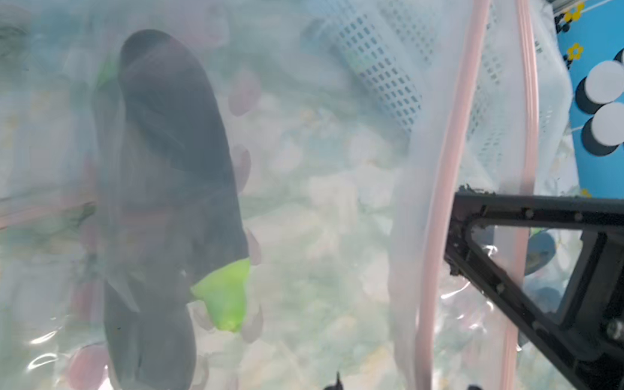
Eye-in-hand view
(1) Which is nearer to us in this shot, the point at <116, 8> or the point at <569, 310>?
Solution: The point at <569, 310>.
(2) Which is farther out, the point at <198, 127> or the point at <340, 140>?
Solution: The point at <340, 140>.
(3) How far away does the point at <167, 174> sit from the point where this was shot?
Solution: 337 millimetres.
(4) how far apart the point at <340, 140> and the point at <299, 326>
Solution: 175 millimetres.
